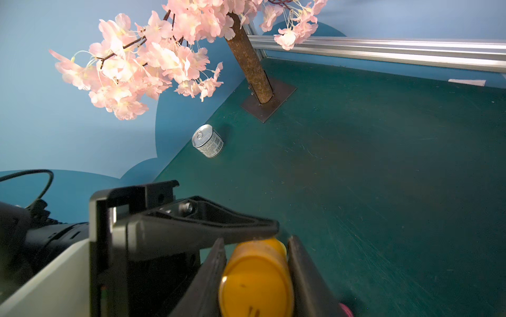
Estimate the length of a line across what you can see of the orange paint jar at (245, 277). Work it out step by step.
Real size ≈ 2.8 cm
Edges: (221, 277), (291, 277)
Size in pixels = 291 − 221 = 70 px
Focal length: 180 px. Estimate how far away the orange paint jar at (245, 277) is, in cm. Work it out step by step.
Distance from the camera = focal length × real size ÷ size in pixels = 180 × 2.8 ÷ 70 = 7.2 cm
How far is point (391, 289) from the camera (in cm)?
24.5
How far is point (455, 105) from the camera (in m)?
0.33
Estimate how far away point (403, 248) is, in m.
0.26
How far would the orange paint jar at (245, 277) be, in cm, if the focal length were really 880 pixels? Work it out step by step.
Distance from the camera = focal length × real size ÷ size in pixels = 880 × 2.8 ÷ 70 = 35.2 cm
